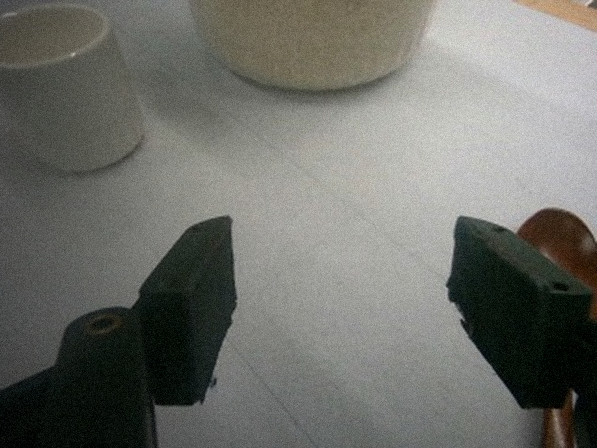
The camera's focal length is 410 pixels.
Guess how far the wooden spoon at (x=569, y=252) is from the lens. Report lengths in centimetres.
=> about 17.6 cm
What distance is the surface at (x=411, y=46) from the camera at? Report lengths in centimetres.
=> about 26.4 cm
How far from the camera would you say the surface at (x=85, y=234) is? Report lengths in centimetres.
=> about 20.6 cm
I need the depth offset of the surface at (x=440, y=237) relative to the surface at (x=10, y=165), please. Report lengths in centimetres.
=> about -3.5 cm
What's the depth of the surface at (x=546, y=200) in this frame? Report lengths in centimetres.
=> about 22.0 cm
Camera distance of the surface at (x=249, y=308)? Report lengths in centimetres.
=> about 18.0 cm
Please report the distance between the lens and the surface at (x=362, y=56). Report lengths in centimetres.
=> about 24.4 cm
